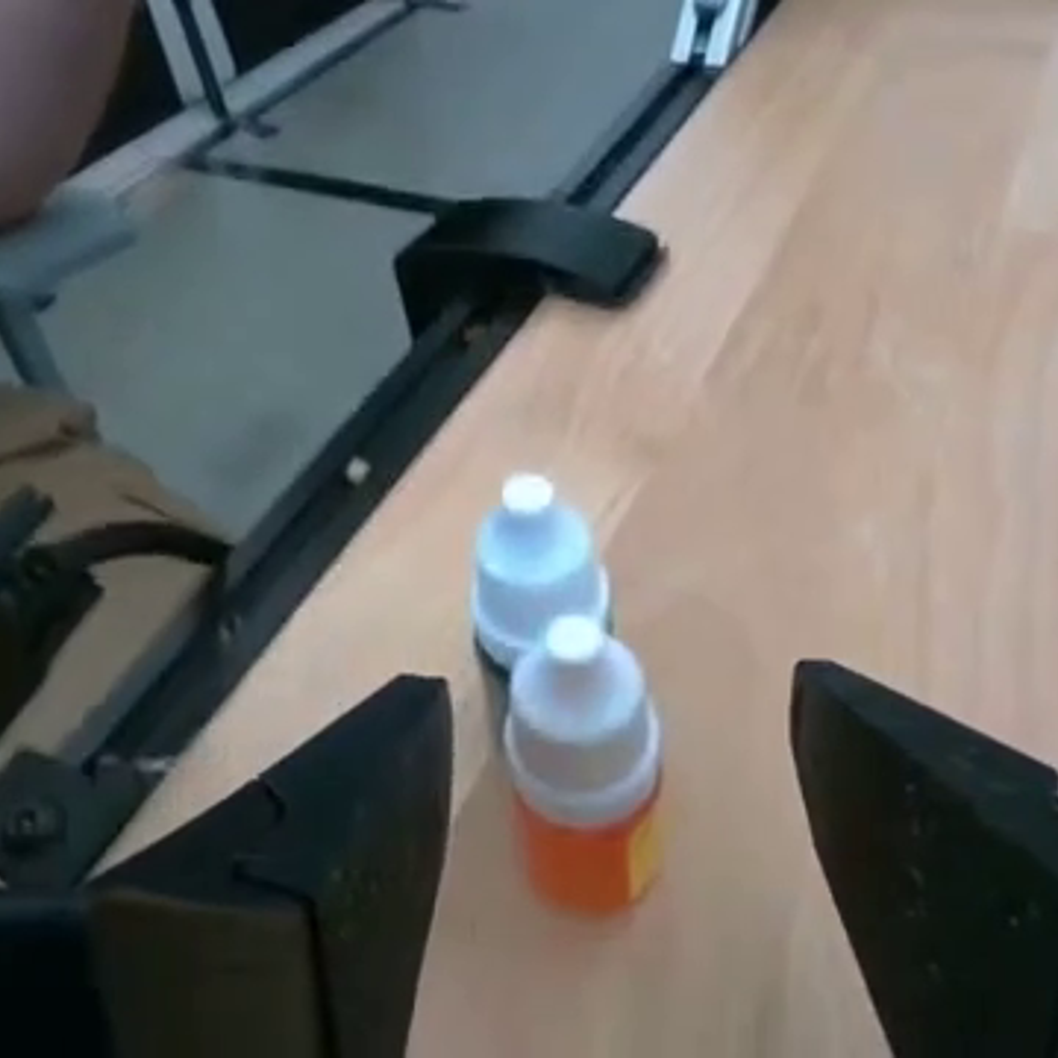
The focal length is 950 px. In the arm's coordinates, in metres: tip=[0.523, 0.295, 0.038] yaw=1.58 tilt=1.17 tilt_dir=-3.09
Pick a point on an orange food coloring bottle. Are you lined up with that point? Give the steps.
Orange food coloring bottle: at (583, 780)
Spot straight below the gripper: (625, 695)
Error right in the image ≈ -0.005 m
Error up in the image ≈ -0.010 m
Image right, in the arm's axes = (cos(yaw), sin(yaw)) = (cos(1.58), sin(1.58)) = (-0.009, 1.000)
Image up, in the arm's axes = (-sin(yaw), cos(yaw)) = (-1.000, -0.009)
Move = error right × image right + error up × image up = -0.005 × (-0.009, 1.000) + (-0.010) × (-1.000, -0.009) = (0.010, -0.005) m
New position = tip + move = (0.523, 0.295) + (0.010, -0.005) = (0.533, 0.290) m
Distance to move = √(0.010² + (-0.005)²) = 0.011 m
Lined up (within 0.02 m)? 0.011 < 0.02, so yes
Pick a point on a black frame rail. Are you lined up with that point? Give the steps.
Black frame rail: at (471, 327)
Spot straight below the gripper: (625, 695)
Error right in the image ≈ -0.028 m
Error up in the image ≈ 0.126 m
Image right, in the arm's axes = (cos(yaw), sin(yaw)) = (cos(1.58), sin(1.58)) = (-0.009, 1.000)
Image up, in the arm's axes = (-sin(yaw), cos(yaw)) = (-1.000, -0.009)
Move = error right × image right + error up × image up = -0.028 × (-0.009, 1.000) + 0.126 × (-1.000, -0.009) = (-0.126, -0.029) m
New position = tip + move = (0.523, 0.295) + (-0.126, -0.029) = (0.397, 0.266) m
Distance to move = √((-0.126)² + (-0.029)²) = 0.129 m
Lined up (within 0.02 m)? 0.129 ≥ 0.02, so no
